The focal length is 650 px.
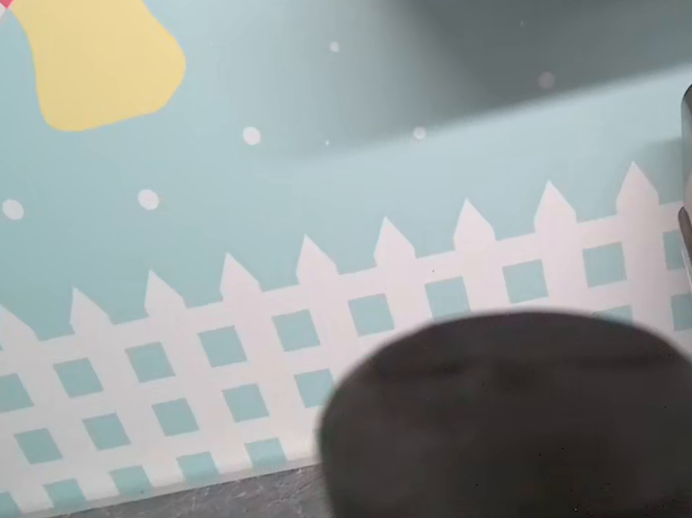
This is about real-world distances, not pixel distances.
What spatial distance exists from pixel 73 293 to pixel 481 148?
0.32 m

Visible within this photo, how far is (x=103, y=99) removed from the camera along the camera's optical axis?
48.9 cm

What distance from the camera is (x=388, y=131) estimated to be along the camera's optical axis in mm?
455

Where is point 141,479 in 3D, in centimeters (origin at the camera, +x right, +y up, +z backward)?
(-16.2, -17.4, -61.4)

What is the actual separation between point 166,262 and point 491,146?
0.832ft

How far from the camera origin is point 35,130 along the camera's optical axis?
508 millimetres

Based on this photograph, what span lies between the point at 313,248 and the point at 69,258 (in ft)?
0.59

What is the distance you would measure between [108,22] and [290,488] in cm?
32.3

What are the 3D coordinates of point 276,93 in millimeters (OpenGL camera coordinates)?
(-40, 104, -462)

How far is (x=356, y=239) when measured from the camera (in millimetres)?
490

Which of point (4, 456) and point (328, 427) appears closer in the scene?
point (328, 427)

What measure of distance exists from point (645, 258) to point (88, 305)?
422 mm

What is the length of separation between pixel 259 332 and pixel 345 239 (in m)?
0.10

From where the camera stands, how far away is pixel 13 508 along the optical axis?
2.133 feet

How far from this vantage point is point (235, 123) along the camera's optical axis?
1.565ft

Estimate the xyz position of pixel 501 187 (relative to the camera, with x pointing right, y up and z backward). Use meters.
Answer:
(0.113, 0.048, -0.452)

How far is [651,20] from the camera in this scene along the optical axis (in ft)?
1.27

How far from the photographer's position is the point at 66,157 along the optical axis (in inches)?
20.14

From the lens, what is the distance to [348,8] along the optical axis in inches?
16.95
